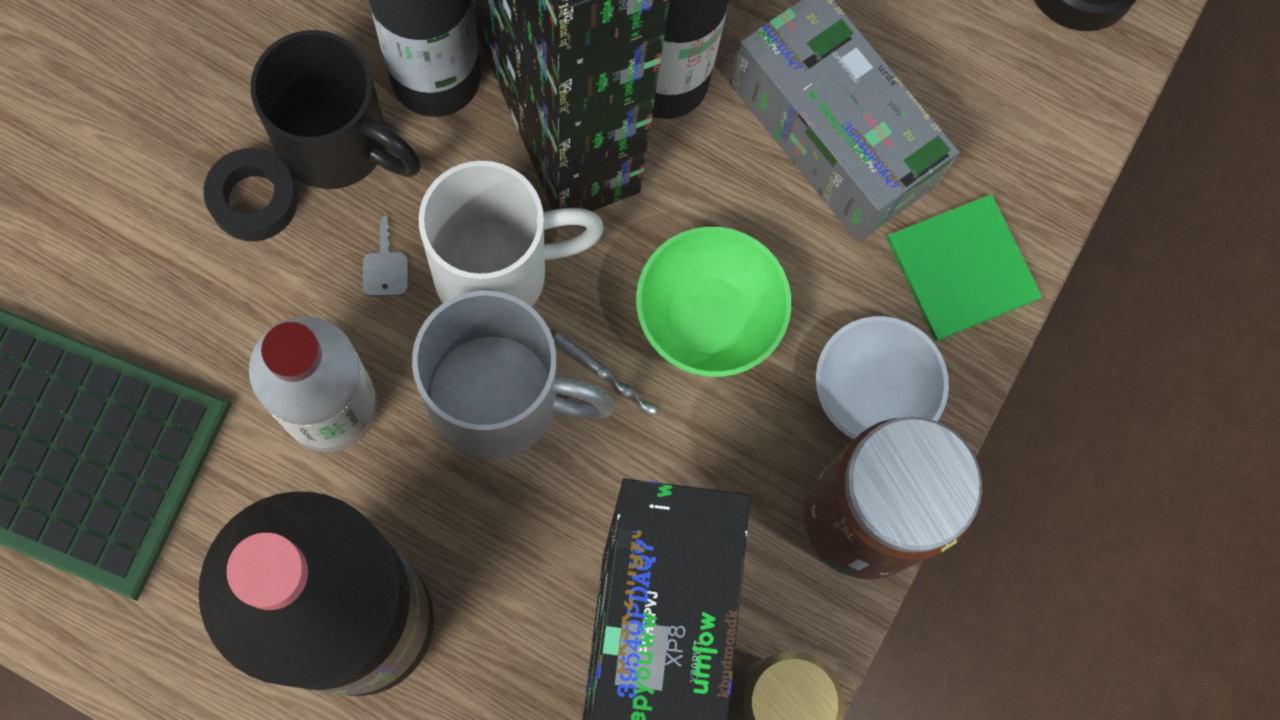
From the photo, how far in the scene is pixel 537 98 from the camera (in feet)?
2.823

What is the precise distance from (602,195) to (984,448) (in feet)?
2.666

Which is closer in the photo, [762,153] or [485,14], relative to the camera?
[485,14]

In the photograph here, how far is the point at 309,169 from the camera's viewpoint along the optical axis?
0.950 meters

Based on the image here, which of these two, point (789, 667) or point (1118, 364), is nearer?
point (789, 667)

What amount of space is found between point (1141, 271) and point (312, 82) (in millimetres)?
1058

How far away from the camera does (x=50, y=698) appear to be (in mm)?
1537

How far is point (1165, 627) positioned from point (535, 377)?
3.090ft

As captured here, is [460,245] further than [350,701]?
Yes

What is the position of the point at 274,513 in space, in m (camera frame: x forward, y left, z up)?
(0.678, 0.162, -0.068)

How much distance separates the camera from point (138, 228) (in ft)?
3.185

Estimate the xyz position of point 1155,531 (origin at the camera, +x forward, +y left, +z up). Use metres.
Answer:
(1.636, -0.552, -0.184)

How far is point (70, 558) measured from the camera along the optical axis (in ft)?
2.975

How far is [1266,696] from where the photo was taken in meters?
1.601

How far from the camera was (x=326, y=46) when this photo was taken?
0.935 metres

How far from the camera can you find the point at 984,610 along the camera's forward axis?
160.7cm

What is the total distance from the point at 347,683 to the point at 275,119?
392mm

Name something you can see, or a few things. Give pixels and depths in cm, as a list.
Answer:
- jar (893, 498): 81.2 cm
- mug (494, 232): 97.8 cm
